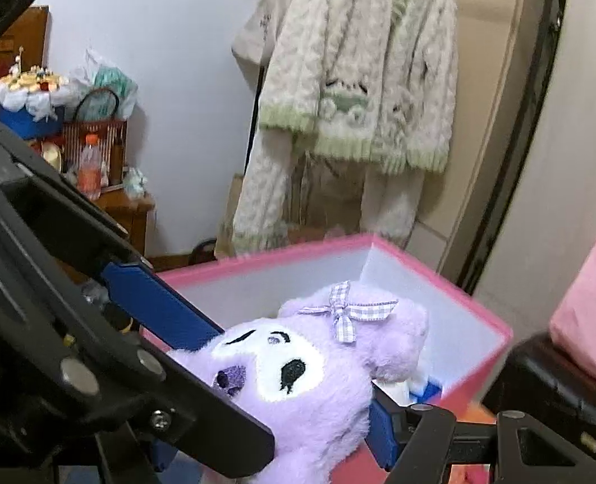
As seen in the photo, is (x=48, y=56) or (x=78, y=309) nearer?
(x=78, y=309)

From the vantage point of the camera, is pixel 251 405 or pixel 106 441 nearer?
pixel 106 441

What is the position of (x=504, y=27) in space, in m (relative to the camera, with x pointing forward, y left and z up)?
(0.989, -0.599, 0.639)

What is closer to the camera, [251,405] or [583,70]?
[251,405]

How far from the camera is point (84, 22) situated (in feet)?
3.506

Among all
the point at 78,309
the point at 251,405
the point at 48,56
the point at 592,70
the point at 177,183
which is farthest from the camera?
the point at 177,183

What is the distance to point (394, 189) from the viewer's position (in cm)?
126.4

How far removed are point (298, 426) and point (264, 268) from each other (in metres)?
0.294

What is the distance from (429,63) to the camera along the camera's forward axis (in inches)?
40.56

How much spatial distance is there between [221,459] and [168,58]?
1448 millimetres

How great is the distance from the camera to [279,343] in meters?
0.132

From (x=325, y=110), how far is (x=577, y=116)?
62.7 centimetres

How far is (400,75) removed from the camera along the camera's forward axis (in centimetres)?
101.9

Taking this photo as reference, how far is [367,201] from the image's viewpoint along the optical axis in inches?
51.51

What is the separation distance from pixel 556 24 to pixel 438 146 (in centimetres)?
50.6

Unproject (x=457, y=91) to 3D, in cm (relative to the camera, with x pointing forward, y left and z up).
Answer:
(115.1, -48.4, 46.6)

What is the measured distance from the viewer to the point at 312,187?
5.243 ft

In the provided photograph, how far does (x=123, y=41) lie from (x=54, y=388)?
1.422 metres

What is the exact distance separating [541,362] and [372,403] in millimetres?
873

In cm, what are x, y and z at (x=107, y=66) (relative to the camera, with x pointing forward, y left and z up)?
(113.3, 57.9, 56.9)

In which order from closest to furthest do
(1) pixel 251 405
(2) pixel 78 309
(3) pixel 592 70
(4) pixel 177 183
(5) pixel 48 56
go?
(2) pixel 78 309 → (1) pixel 251 405 → (3) pixel 592 70 → (5) pixel 48 56 → (4) pixel 177 183

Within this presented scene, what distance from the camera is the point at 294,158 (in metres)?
1.095

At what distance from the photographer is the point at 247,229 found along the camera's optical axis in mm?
1085
